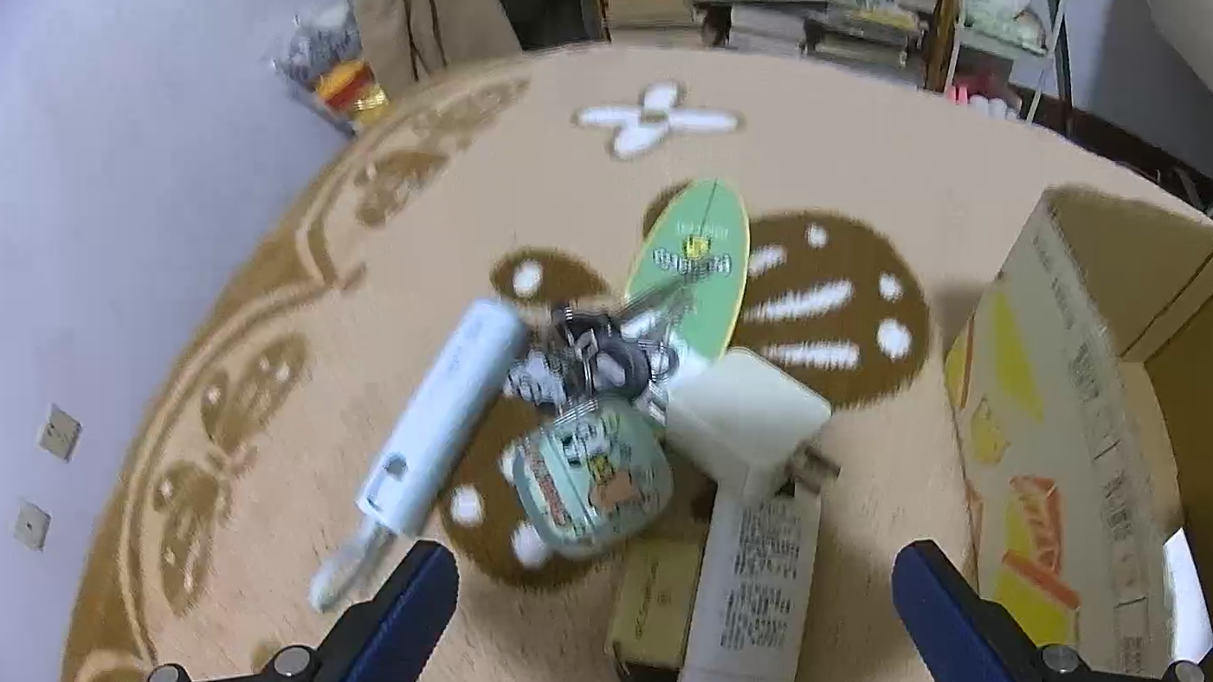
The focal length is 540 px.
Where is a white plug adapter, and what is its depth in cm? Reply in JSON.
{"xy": [748, 425], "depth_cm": 19.2}
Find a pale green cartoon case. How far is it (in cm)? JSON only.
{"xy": [591, 481], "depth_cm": 19.2}
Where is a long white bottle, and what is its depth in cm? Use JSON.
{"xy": [738, 659], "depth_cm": 16.9}
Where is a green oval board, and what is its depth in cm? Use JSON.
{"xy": [687, 260], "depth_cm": 25.4}
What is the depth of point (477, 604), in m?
0.194
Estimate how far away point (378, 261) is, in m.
0.289
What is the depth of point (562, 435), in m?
0.201
